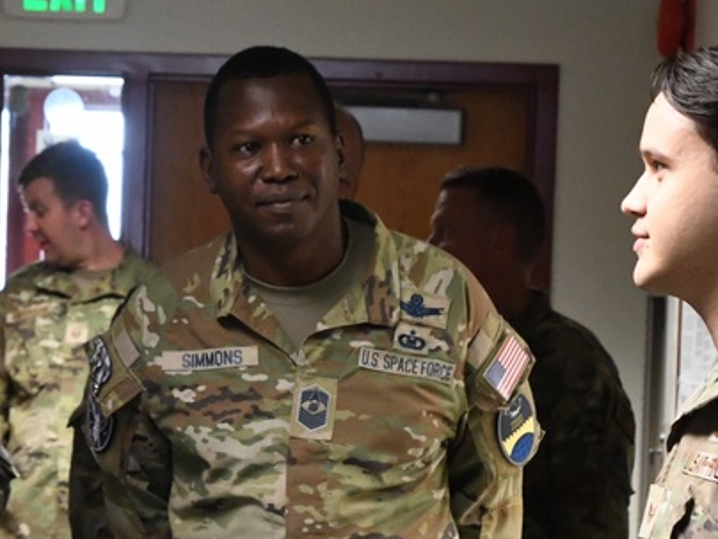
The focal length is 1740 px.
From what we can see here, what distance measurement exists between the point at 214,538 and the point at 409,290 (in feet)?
1.50

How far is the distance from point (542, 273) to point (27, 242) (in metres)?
1.65

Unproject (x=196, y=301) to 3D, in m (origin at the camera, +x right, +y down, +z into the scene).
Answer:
(-0.24, 0.05, 2.52)

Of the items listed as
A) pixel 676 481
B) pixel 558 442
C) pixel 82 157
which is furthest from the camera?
pixel 82 157

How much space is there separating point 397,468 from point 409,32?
2902mm

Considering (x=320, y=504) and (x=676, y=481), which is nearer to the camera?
(x=676, y=481)

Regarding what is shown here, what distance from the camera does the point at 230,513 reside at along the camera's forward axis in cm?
238

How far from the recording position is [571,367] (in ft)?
11.3

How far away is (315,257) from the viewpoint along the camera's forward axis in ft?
8.30

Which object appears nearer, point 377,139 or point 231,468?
point 231,468

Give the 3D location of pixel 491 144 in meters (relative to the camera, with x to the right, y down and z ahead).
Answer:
(0.38, -0.36, 5.18)

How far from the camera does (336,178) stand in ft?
8.33

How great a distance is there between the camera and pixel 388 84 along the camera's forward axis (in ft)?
16.9

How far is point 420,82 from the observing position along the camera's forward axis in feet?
16.9

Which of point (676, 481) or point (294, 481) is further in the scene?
point (294, 481)

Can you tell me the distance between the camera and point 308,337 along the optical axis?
2.45m

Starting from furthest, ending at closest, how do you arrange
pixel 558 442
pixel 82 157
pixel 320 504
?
pixel 82 157, pixel 558 442, pixel 320 504

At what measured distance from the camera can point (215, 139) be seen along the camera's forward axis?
2.59m

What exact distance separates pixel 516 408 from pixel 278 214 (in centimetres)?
45

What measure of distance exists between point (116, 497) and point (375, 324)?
1.57 ft

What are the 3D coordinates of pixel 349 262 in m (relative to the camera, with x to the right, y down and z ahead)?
(-0.01, -0.01, 2.57)

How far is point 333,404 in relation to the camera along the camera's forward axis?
2408mm

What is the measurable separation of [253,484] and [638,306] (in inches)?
115
